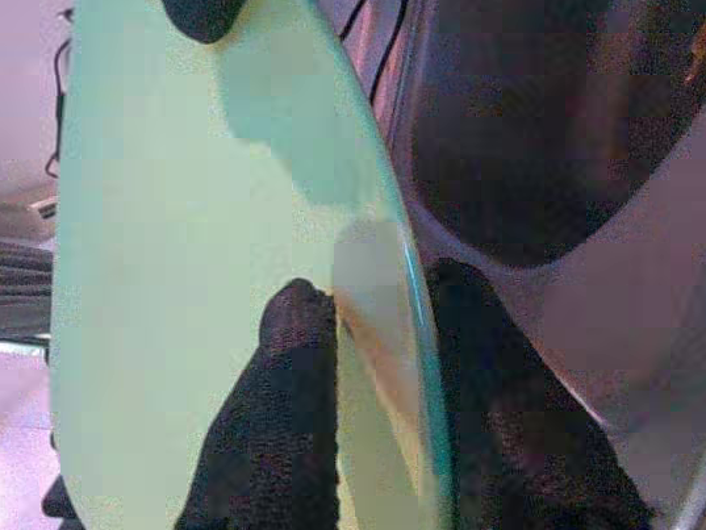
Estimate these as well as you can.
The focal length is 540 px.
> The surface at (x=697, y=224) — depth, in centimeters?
12.4
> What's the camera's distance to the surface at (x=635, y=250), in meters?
0.144
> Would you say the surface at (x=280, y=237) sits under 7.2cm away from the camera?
no
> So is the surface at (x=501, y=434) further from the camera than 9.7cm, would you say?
no
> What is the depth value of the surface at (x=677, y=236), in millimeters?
129
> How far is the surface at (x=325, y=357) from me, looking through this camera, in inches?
3.0
